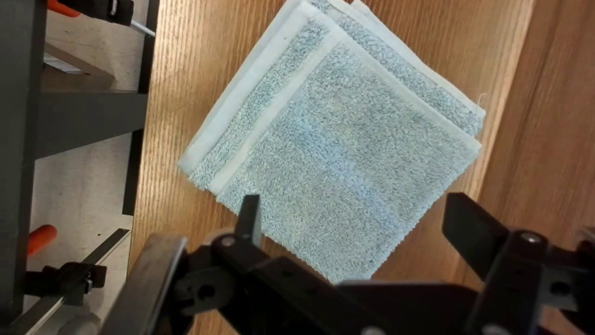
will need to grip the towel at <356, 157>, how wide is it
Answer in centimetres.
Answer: About 14.8 centimetres across.
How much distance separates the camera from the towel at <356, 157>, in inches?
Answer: Around 10.8 inches.
